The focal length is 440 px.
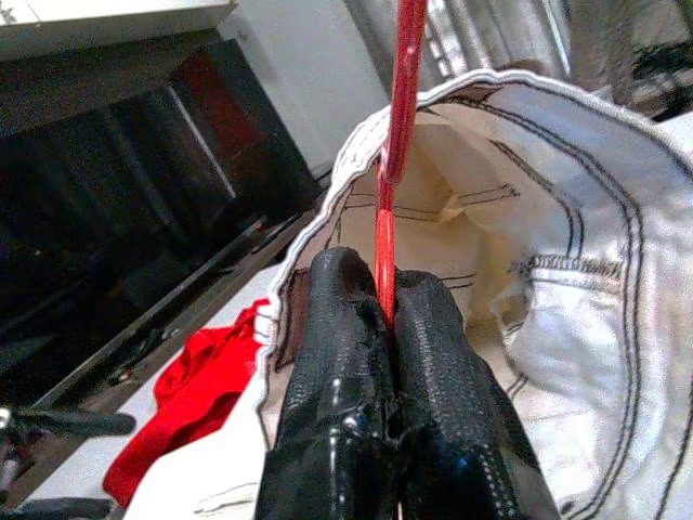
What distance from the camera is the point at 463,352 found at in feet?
0.215

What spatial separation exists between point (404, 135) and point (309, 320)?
0.043 m

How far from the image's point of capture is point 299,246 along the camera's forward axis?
138mm

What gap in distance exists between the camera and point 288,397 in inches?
2.47

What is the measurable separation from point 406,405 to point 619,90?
3.850 ft

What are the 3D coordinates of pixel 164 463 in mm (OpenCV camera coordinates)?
(-135, 159, 336)

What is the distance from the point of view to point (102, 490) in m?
0.465

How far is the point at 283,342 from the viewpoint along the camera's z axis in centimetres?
14.3

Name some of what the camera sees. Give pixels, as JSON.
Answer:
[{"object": "waistband", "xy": [520, 217]}]

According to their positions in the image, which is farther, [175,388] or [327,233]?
[175,388]

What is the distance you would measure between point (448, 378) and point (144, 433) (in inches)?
19.91

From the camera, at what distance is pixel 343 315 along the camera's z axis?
0.234 feet

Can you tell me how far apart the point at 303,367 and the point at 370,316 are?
0.047 feet

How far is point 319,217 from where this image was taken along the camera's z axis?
138mm

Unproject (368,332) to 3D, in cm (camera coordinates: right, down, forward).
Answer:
(0.4, 1.2, 6.8)

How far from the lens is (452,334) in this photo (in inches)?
2.73

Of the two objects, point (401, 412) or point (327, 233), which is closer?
point (401, 412)

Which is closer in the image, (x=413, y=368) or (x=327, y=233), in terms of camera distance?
(x=413, y=368)
